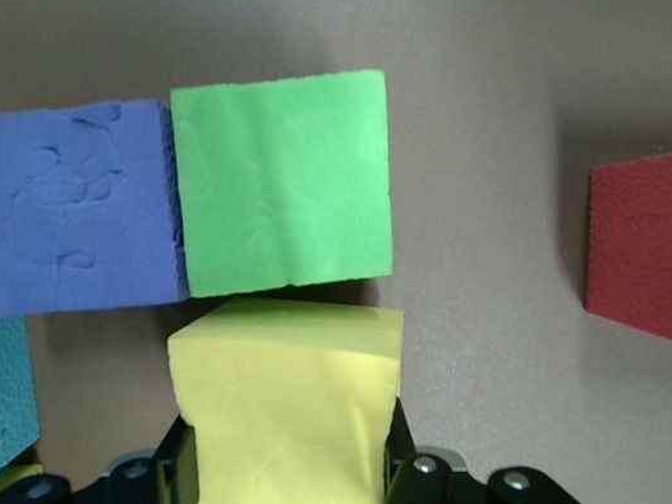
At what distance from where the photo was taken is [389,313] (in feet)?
0.60

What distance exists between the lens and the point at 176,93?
0.14 meters

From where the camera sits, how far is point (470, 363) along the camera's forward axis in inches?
8.15

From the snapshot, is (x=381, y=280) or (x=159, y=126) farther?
(x=381, y=280)

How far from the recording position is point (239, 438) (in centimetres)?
13.8

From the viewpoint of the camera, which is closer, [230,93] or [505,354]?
[230,93]

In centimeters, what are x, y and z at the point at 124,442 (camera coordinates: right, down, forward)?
(-8.7, 7.8, 20.3)

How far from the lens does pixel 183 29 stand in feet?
0.64

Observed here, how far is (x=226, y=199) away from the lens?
141mm

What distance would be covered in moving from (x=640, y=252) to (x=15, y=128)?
0.20 m

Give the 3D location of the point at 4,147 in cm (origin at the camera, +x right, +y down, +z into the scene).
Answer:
(-9.5, -3.0, 13.7)

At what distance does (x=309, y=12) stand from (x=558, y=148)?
0.12 m

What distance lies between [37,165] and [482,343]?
0.17 meters

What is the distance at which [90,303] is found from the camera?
0.14m

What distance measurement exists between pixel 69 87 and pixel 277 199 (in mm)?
116

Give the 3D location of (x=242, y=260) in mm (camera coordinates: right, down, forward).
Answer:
(-27, 3, 142)

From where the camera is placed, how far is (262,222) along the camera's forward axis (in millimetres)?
141

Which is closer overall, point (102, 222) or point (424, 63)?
point (102, 222)

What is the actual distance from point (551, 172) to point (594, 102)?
0.112ft

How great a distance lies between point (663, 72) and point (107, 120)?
21.4 cm

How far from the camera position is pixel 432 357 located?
8.11 inches
